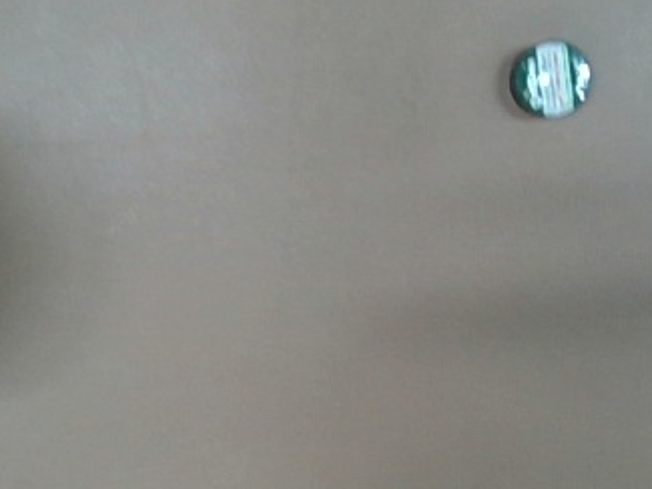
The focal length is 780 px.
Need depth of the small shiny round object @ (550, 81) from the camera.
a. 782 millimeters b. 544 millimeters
b.
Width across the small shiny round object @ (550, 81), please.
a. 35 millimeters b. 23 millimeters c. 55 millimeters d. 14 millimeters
c.
